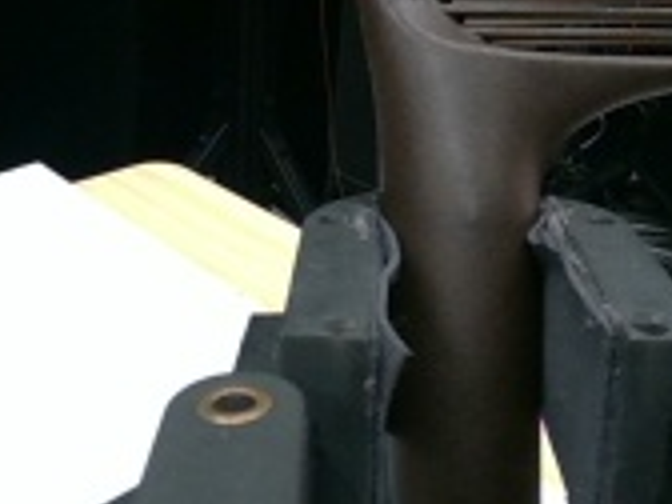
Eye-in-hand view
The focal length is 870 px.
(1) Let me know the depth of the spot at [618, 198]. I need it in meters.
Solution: 1.906
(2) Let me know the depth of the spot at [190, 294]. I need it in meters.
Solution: 0.443
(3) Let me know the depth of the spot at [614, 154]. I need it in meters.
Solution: 1.861
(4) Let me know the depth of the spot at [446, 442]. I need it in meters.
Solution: 0.088
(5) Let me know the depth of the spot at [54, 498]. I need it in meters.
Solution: 0.319
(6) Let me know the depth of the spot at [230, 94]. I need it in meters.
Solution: 1.548
